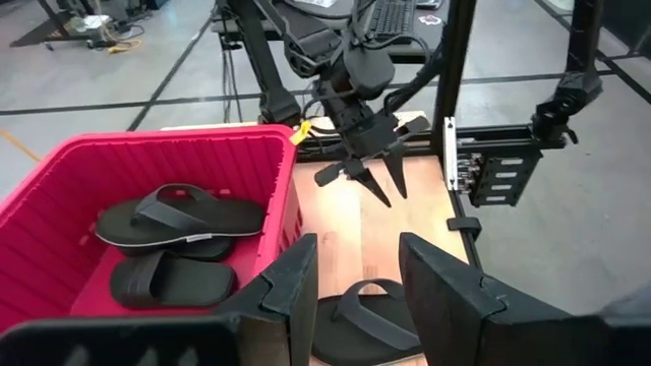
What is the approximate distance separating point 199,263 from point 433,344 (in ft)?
1.877

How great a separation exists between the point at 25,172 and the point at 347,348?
283.8 cm

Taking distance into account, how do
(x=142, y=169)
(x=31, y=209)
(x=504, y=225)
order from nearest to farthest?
1. (x=31, y=209)
2. (x=142, y=169)
3. (x=504, y=225)

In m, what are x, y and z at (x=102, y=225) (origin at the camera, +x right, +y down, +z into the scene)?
(-0.388, 0.067, 0.560)

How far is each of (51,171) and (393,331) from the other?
0.613 metres

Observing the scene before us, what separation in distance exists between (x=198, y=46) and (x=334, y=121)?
3695 mm

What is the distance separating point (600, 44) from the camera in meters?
2.786

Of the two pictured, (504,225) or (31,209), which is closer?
(31,209)

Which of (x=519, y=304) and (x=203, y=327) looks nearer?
(x=203, y=327)

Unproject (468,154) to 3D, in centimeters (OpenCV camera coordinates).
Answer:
(33.0, -7.6, 77.4)

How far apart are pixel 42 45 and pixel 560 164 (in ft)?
18.103

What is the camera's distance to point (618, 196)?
66.10 inches

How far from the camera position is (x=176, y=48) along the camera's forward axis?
357.0cm

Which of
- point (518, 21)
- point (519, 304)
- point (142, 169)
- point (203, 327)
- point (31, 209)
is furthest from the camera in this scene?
point (518, 21)

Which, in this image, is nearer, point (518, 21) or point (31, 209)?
point (31, 209)

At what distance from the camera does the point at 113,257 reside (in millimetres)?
643

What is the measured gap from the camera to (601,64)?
8.497ft

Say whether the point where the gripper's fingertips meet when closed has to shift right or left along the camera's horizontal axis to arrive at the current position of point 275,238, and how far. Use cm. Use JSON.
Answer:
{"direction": "left", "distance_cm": 7.6}

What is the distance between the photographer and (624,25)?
8.822 ft

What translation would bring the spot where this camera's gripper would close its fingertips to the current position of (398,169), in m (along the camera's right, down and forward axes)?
(0.093, -0.044, 0.377)

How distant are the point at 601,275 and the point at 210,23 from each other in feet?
14.361

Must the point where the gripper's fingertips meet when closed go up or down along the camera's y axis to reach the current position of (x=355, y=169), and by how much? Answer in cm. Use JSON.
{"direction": "up", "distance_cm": 4.3}

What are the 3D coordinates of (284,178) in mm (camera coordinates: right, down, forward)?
(-64, -11, 480)

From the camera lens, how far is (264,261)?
38.7 cm

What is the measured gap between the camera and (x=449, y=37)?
0.575 meters

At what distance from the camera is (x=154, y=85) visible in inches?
119.05

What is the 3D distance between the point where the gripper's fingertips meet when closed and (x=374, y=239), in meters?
0.531
